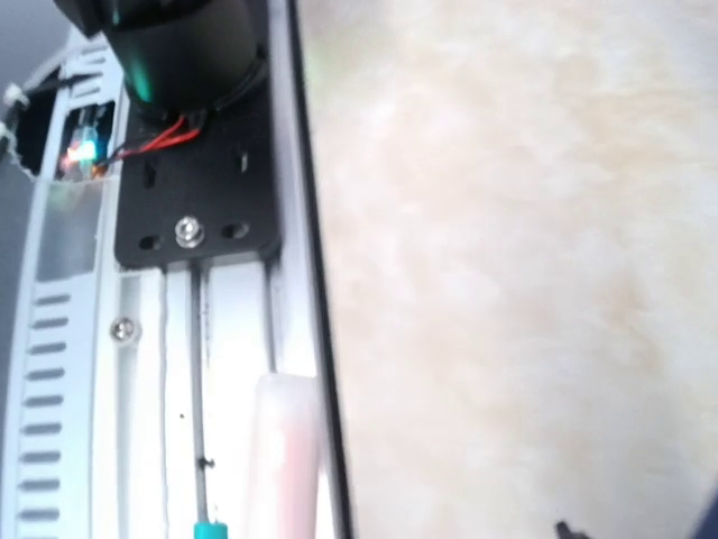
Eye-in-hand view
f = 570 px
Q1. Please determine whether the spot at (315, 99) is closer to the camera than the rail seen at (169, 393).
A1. no

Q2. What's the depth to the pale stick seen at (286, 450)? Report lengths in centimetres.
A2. 19.1cm

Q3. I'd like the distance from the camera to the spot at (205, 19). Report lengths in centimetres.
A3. 21.1cm

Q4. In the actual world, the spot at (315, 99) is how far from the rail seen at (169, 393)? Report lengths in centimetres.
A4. 14.8cm

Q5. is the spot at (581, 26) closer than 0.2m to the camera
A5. no

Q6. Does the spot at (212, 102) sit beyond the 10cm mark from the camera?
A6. yes

